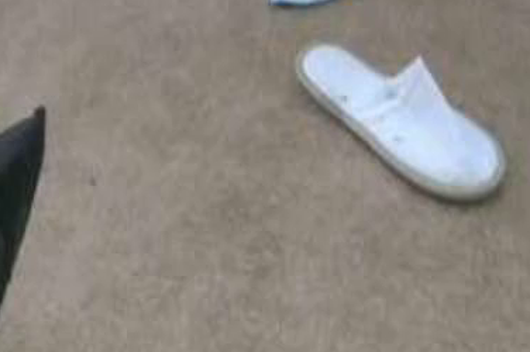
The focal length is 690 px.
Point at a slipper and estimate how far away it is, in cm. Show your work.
Pixel: (401, 114)
Endpoints: (330, 45), (491, 191)
Size in pixels = sqrt((491 - 330)**2 + (191 - 45)**2) = 217 px
Real size ~ 23.9 cm
Distance = focal length * real size / size in pixels = 690 * 23.9 / 217 = 76.0 cm
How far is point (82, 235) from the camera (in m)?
0.663
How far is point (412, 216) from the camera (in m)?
0.666
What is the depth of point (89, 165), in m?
0.732
